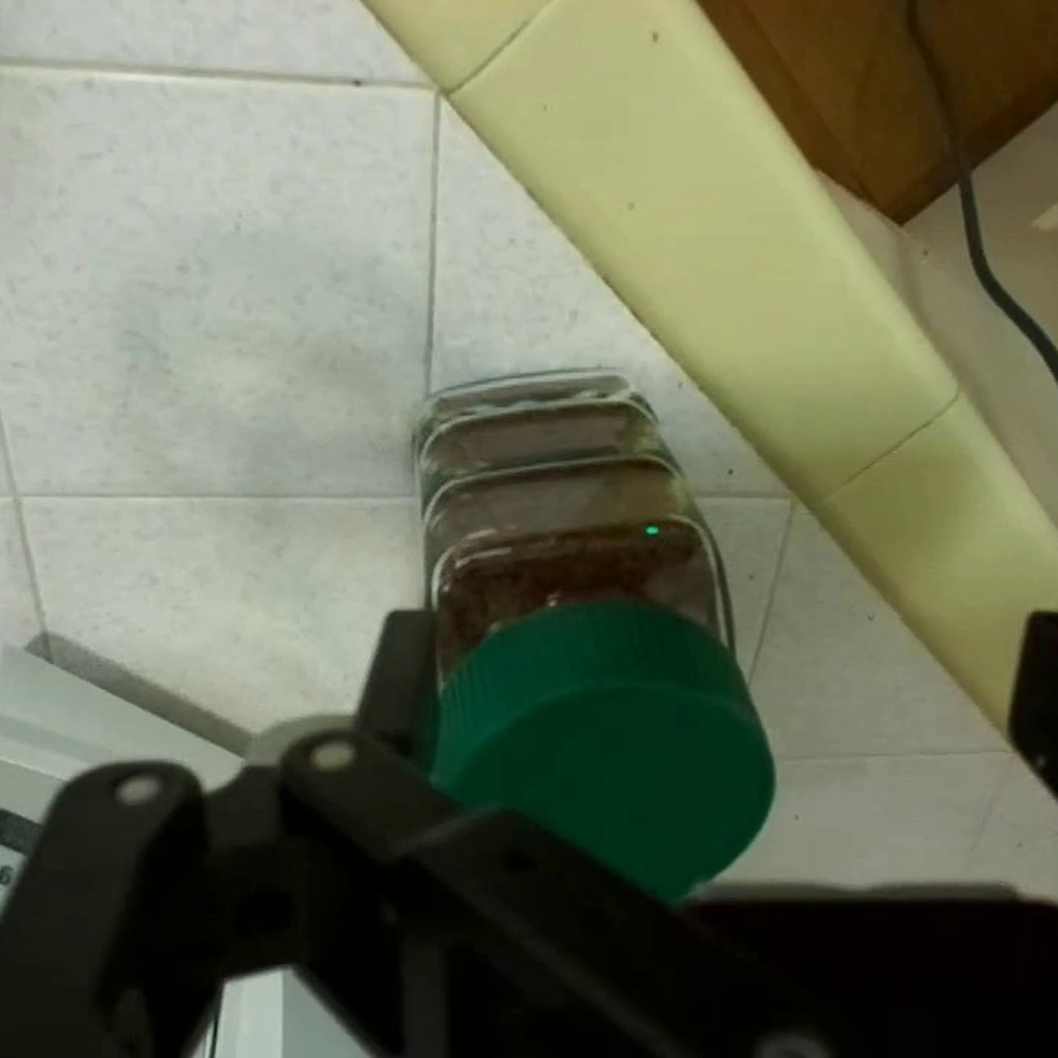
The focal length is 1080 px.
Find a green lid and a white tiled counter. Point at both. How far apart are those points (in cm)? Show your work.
Green lid: pixel (609, 751), depth: about 19.7 cm
White tiled counter: pixel (203, 294), depth: about 25.8 cm
Difference in the image plane: about 13.4 cm
Depth difference = 25.8 - 19.7 = 6.1 cm
Total distance = sqrt(difference in the image plane^2 + depth difference^2) = sqrt(13.4^2 + 6.1^2) = 14.7 cm
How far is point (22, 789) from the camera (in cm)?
25.5
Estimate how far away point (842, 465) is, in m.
0.30
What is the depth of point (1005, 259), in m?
1.05
